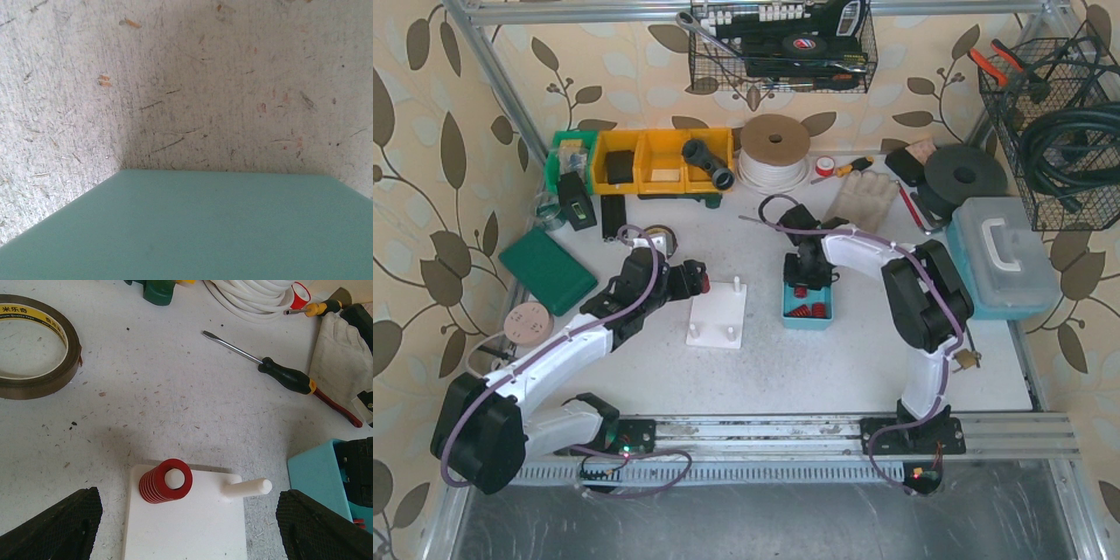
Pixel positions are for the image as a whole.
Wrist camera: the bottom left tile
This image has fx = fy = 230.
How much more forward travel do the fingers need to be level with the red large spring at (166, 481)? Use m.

roughly 0.054 m

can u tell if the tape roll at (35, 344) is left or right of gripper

left

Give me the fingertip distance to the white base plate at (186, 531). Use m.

roughly 0.128 m

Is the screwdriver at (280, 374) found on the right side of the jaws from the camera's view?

yep

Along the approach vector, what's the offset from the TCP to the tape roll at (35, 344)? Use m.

roughly 0.160 m

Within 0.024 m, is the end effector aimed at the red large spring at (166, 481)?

nope

